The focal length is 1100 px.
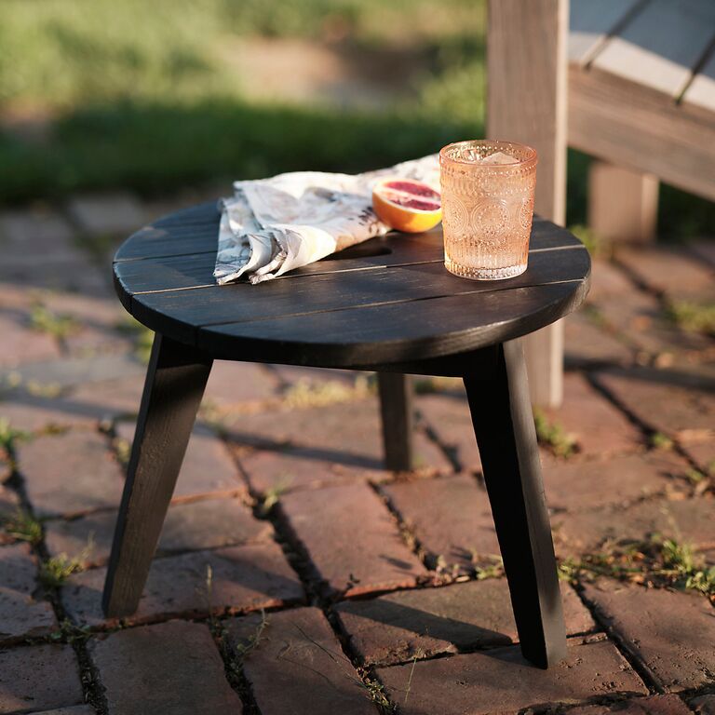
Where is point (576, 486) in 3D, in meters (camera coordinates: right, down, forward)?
(0.48, 0.28, 2.39)

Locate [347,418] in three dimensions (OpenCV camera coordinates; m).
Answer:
(-0.02, 0.15, 2.72)

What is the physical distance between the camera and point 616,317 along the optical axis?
3.24m

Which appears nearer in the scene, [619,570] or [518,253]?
[518,253]

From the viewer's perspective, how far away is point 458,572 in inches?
82.3

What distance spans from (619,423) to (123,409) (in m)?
1.23

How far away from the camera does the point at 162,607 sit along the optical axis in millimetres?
1999

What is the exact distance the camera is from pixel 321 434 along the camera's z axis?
265 cm

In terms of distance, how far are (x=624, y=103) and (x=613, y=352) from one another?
30.9 inches

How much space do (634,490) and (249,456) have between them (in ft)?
2.85

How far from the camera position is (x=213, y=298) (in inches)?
65.8

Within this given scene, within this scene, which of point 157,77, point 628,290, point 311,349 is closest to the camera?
point 311,349

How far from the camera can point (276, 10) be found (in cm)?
712

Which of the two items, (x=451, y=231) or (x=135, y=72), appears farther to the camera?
(x=135, y=72)

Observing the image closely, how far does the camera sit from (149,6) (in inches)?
280

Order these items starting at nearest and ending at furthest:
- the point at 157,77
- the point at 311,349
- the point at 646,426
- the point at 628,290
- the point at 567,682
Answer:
the point at 311,349 → the point at 567,682 → the point at 646,426 → the point at 628,290 → the point at 157,77

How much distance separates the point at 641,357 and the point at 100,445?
1451 millimetres

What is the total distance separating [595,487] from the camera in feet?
7.83

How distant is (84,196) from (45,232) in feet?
1.19

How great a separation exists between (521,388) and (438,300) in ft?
0.61

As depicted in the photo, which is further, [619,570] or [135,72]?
[135,72]

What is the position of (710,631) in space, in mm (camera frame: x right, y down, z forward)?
(610, 474, 1898)

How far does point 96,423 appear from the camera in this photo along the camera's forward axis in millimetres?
2705
